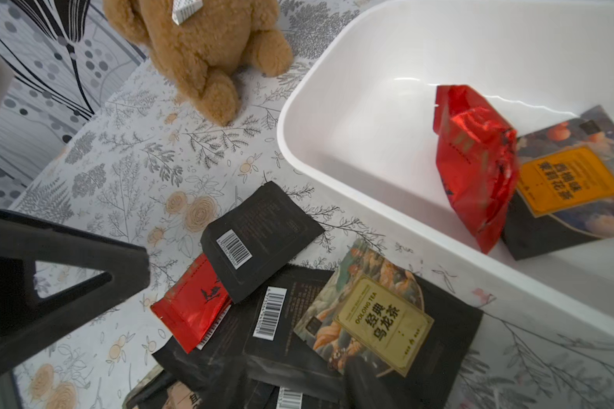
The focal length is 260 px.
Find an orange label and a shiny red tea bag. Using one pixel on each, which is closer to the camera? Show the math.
Orange label: pixel (567, 179), depth ≈ 16.6 cm
Shiny red tea bag: pixel (476, 158), depth ≈ 14.4 cm
Comparison: 14.4 < 16.6
Answer: shiny red tea bag
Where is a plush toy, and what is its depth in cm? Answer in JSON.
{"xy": [230, 35], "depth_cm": 26.2}
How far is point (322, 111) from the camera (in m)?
0.22
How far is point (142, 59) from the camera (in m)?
0.53
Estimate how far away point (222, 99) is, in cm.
29.6
